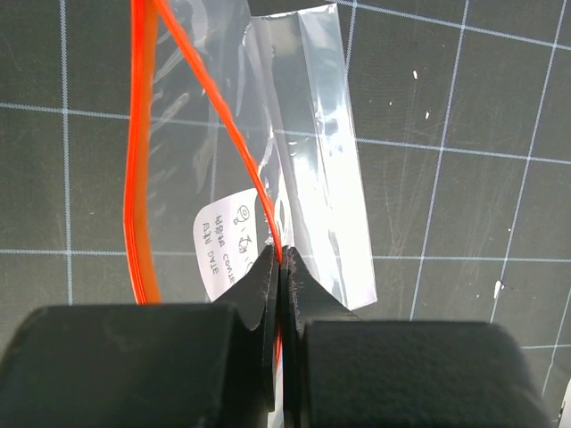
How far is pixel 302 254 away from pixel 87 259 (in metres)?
0.178

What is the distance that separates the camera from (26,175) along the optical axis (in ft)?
0.836

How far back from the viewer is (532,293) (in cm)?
39.2

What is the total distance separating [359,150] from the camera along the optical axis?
309 mm

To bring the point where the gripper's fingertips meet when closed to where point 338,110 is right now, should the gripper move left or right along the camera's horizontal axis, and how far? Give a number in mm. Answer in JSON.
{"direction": "right", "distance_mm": 47}

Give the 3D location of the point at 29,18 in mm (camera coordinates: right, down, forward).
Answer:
(-175, -133, 236)

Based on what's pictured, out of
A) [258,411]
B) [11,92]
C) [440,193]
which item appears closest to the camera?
[258,411]

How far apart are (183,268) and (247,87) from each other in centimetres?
15.9

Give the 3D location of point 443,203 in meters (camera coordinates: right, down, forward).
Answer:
(0.154, -0.010, 0.341)

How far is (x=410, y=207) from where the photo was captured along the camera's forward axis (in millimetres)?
333

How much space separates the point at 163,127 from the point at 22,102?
9.6 cm

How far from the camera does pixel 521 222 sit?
1.206 ft

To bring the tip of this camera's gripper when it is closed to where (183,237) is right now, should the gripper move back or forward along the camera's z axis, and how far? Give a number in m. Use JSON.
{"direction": "forward", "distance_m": 0.141}

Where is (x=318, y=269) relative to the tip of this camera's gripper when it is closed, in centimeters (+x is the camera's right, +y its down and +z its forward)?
(3.2, 3.4, 17.5)

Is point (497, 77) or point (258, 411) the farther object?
point (497, 77)

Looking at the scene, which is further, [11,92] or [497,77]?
[497,77]

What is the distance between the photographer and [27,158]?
0.253 meters

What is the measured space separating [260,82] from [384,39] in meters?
0.113

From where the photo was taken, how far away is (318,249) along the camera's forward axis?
1.051 ft

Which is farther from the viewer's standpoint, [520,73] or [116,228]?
[520,73]

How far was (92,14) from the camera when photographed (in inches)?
9.58

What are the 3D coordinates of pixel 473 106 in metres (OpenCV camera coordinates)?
(0.175, -0.101, 0.326)

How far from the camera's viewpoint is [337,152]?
0.305m

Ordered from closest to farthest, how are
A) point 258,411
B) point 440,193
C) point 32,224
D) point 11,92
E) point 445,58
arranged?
point 258,411
point 11,92
point 32,224
point 445,58
point 440,193

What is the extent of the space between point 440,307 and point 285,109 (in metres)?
0.259

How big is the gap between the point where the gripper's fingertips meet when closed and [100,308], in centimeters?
11.6

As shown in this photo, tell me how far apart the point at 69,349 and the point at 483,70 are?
381 mm
